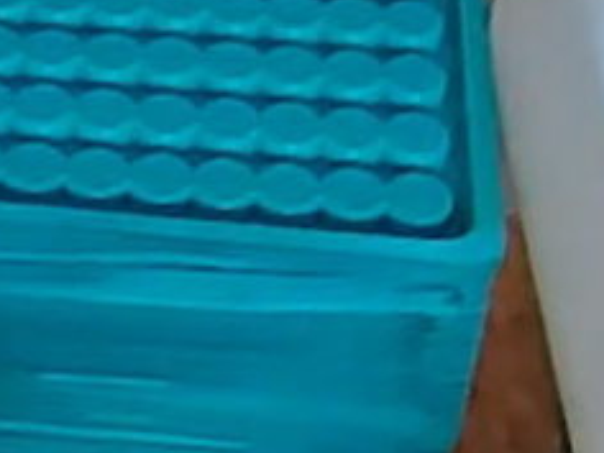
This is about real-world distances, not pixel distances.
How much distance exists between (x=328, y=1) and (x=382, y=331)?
70 mm

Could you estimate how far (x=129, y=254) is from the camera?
0.310 metres

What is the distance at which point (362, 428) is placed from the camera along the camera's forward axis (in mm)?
339

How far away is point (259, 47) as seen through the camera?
34.1cm

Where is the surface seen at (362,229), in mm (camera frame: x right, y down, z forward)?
(10, 0, 311)

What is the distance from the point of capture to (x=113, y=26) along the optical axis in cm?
34.1

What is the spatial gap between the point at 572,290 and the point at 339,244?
0.040m

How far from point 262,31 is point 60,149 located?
0.163 feet

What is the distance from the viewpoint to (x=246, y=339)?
1.062 feet

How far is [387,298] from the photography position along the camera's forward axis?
31.4cm

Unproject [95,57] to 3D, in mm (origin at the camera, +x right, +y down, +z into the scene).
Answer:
(-39, -32, 335)

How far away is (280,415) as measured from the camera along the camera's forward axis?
1.108 feet

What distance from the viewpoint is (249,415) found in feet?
1.113

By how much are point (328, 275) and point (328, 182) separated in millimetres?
17

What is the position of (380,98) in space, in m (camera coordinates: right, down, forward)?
(0.014, -0.023, 0.334)

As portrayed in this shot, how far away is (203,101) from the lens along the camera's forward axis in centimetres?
33.0

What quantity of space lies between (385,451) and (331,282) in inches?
1.82
